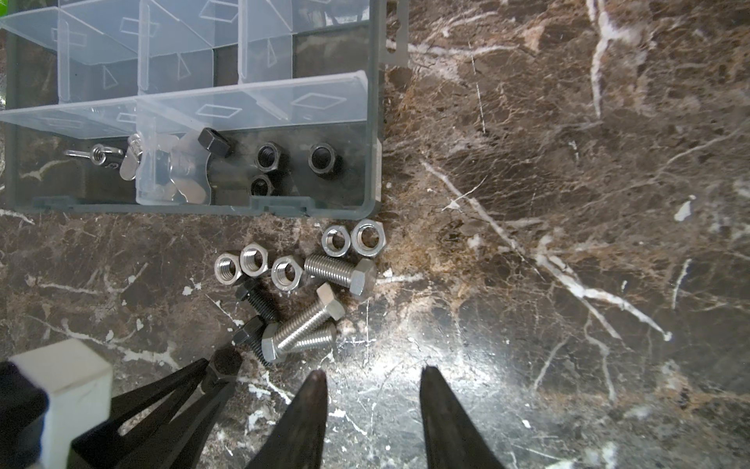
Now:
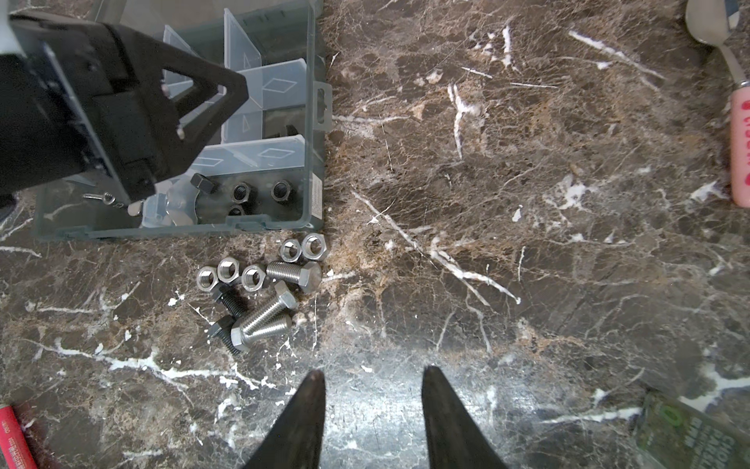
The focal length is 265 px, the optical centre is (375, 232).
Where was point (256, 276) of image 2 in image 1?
[289, 269]
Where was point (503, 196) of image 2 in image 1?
[664, 180]
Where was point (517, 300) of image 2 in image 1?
[666, 336]
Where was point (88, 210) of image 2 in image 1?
[78, 170]
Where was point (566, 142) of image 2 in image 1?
out of view
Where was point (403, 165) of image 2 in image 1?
[503, 124]
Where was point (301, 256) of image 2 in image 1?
[351, 249]
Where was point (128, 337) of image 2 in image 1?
[140, 326]
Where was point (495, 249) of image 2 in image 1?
[640, 260]
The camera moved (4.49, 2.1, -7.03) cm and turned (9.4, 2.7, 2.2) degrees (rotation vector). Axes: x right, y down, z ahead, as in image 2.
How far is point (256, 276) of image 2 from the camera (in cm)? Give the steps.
Same point in image 1: (289, 269)
Lens distortion: small
With the camera's turn undone = (289, 269) rotated by (-9.4, -2.7, -2.2) degrees = (274, 320)
Shift in y = 320 − 276 = 44 px
Pixels from centre = 320 − 232 = 88 px
Depth = (focal length × move down − pixels from centre × move ahead) ÷ shift = (265 × 2.1 − 88 × (-7.03)) ÷ 44 = (556.5 − (-618.64)) ÷ 44 = 1175.14 ÷ 44 = 26.7 cm
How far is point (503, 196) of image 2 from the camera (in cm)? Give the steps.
Same point in image 1: (664, 180)
Lens distortion: small
With the camera's turn undone = (664, 180) rotated by (-9.4, -2.7, -2.2) degrees = (631, 215)
Shift in x = 631 − 503 = 128 px
Pixels from centre = 631 − 375 = 256 px
Depth = (focal length × move right − pixels from centre × move ahead) ÷ shift = (265 × 4.49 − 256 × (-7.03)) ÷ 128 = (1189.85 − (-1799.68)) ÷ 128 = 2989.53 ÷ 128 = 23.4 cm
